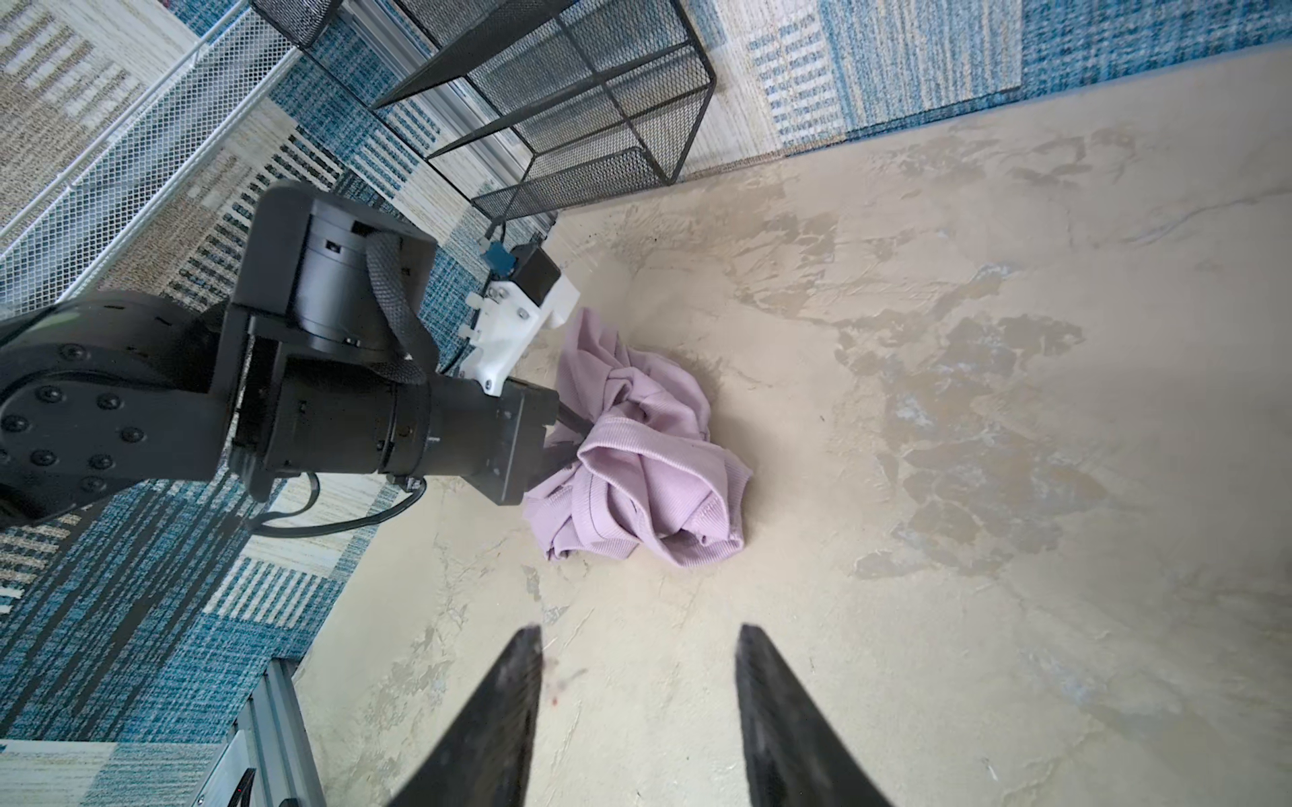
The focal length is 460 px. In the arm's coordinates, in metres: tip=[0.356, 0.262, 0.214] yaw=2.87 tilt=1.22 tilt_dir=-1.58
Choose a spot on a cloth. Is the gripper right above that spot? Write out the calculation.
Cloth: pixel (644, 469)
Spot straight below the gripper: (866, 727)
Offset right in the picture ≈ -0.082 m
Offset up in the picture ≈ 0.131 m
Picture right, in the arm's axes = (cos(yaw), sin(yaw)) = (cos(2.87), sin(2.87)) = (-0.963, 0.268)
Picture up, in the arm's axes = (-sin(yaw), cos(yaw)) = (-0.268, -0.963)
Move = offset right × picture right + offset up × picture up = -0.082 × (-0.963, 0.268) + 0.131 × (-0.268, -0.963) = (0.044, -0.148) m
Goal = tip + move = (0.356, 0.262) + (0.044, -0.148) = (0.400, 0.114) m
Distance to move = √(0.044² + (-0.148)²) = 0.154 m
Lined up (within 0.02 m)? 0.154 ≥ 0.02, so no
